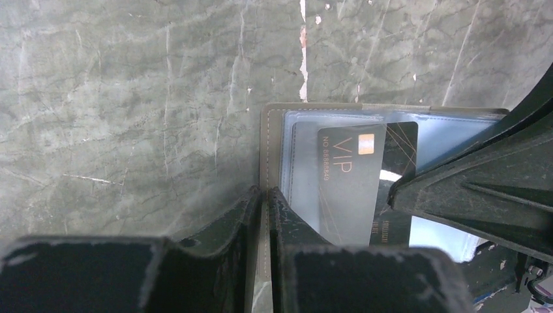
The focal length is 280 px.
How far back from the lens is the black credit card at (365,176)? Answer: Its depth is about 159 millimeters.
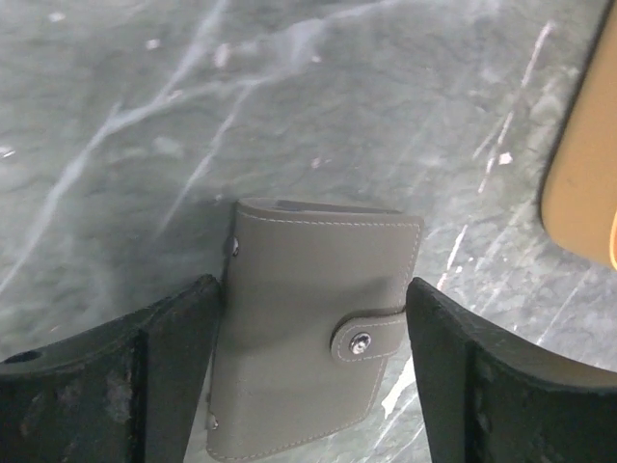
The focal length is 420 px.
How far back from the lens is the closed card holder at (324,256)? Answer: Its depth is about 145 millimeters.
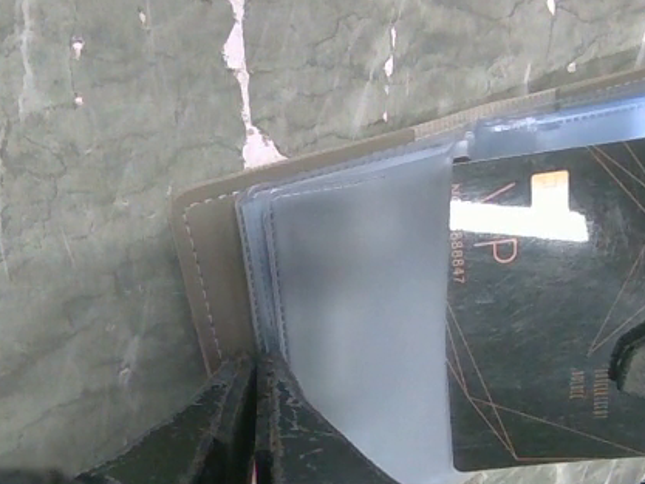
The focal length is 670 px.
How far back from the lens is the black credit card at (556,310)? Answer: Its depth is about 167 millimeters.
